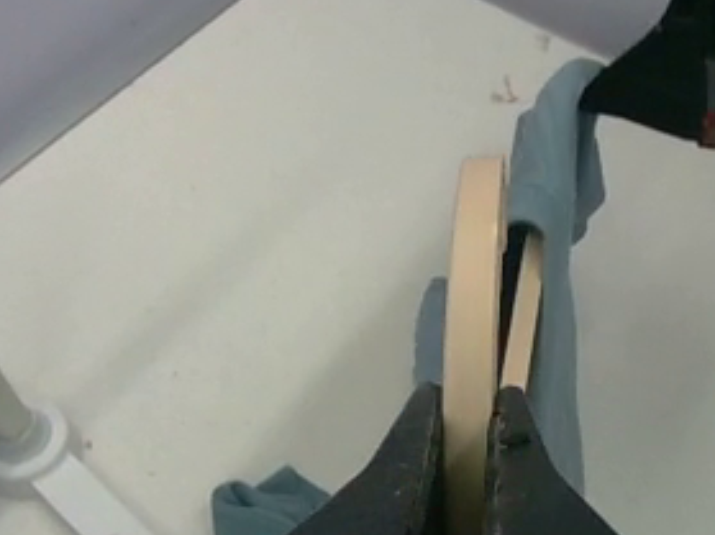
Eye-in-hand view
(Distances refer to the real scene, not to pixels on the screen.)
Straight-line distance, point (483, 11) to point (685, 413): 17in.
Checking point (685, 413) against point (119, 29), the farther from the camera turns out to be point (119, 29).
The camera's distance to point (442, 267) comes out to 30in.
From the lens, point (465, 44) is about 35in away.
